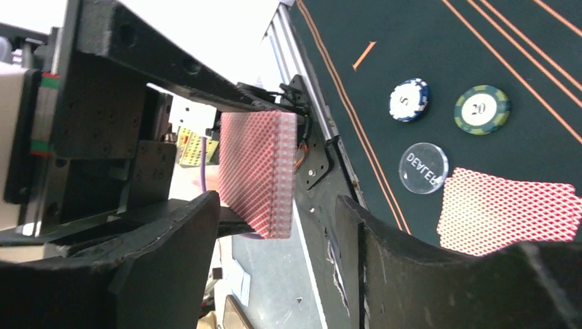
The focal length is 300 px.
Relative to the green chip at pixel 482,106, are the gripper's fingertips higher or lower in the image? The gripper's fingertips are lower in the image.
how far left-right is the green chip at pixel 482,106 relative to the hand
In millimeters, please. About 164 mm right.
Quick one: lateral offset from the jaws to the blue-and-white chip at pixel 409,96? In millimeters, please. Maybe 127 mm right.
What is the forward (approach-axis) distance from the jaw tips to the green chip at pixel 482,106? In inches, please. Roughly 4.2 in.
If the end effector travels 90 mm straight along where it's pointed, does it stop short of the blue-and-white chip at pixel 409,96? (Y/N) Y.
